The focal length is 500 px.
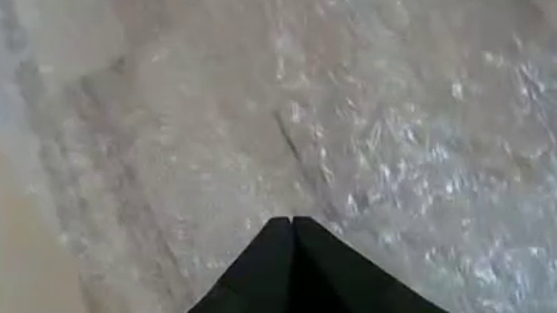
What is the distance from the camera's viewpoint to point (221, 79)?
131mm

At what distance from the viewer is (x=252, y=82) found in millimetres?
130

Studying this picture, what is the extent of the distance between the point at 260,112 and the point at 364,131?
0.027 m

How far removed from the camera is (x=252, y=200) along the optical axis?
12.1cm

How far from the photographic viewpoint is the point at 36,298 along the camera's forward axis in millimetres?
121

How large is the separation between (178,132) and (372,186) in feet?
0.166

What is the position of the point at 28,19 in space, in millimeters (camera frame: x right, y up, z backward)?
(-75, 41, -144)

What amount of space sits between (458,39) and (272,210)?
63mm

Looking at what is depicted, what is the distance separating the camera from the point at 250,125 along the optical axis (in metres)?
0.127

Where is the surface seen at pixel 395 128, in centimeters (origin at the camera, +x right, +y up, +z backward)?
(2.8, 0.7, -12.2)

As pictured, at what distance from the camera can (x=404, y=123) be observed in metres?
0.123

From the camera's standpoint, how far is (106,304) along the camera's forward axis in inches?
4.66

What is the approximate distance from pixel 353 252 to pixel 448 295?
0.123 ft

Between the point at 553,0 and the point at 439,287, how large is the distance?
77 millimetres

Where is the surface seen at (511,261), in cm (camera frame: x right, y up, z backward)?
(5.1, -2.3, -11.1)

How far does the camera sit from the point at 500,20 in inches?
5.00

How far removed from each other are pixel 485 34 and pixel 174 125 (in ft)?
0.269

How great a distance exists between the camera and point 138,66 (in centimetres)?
13.5
